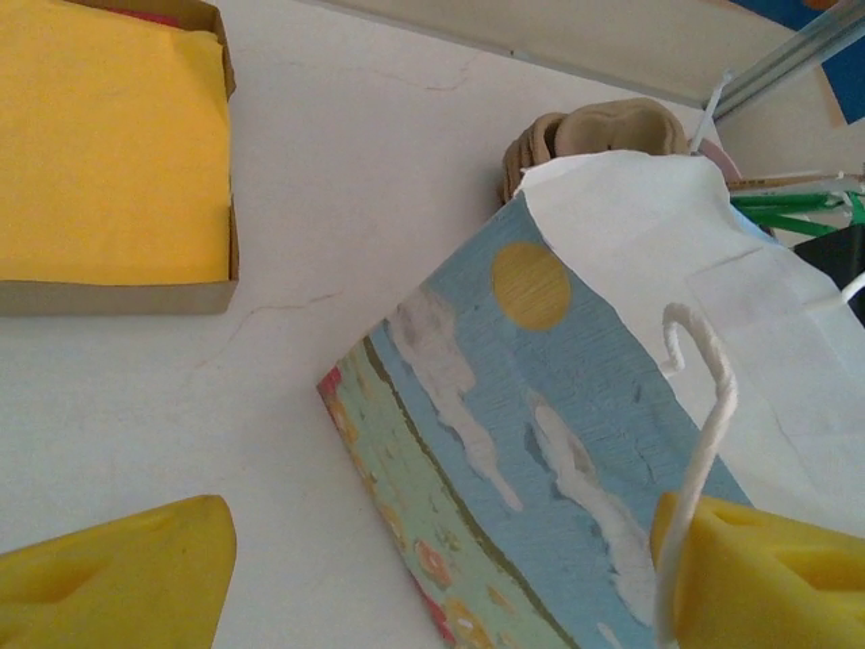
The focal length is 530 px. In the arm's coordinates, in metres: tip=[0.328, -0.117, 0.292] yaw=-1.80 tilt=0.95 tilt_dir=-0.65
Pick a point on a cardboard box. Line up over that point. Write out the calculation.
Cardboard box: at (22, 298)
Spot straight below the gripper: (217, 536)
Offset right in the picture ≈ -0.119 m
Offset up in the picture ≈ 0.118 m
Picture right, in the arm's axes = (cos(yaw), sin(yaw)) = (cos(-1.80), sin(-1.80)) = (-0.227, -0.974)
Picture up, in the arm's axes = (-sin(yaw), cos(yaw)) = (0.974, -0.227)
Move = offset right · picture right + offset up · picture up = -0.119 · (-0.227, -0.974) + 0.118 · (0.974, -0.227) = (0.142, 0.089) m
New position = tip + move = (0.328, -0.117) + (0.142, 0.089) = (0.470, -0.028) m
Distance to move = √(0.142² + 0.089²) = 0.168 m
Lined up before the move (within 0.02 m)? 0.168 ≥ 0.02, so no
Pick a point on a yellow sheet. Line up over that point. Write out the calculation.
Yellow sheet: at (115, 196)
Spot straight below the gripper: (217, 536)
Offset right in the picture ≈ -0.089 m
Offset up in the picture ≈ 0.193 m
Picture right, in the arm's axes = (cos(yaw), sin(yaw)) = (cos(-1.80), sin(-1.80)) = (-0.227, -0.974)
Picture up, in the arm's axes = (-sin(yaw), cos(yaw)) = (0.974, -0.227)
Move = offset right · picture right + offset up · picture up = -0.089 · (-0.227, -0.974) + 0.193 · (0.974, -0.227) = (0.208, 0.043) m
New position = tip + move = (0.328, -0.117) + (0.208, 0.043) = (0.536, -0.074) m
Distance to move = √(0.208² + 0.043²) = 0.212 m
Lined up before the move (within 0.02 m)? 0.212 ≥ 0.02, so no
